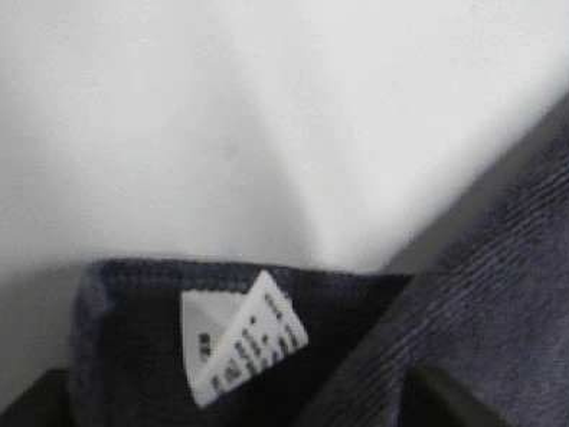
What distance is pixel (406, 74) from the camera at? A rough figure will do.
16cm
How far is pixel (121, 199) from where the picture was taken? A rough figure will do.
13cm
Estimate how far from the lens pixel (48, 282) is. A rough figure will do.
12cm
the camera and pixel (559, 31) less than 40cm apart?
yes
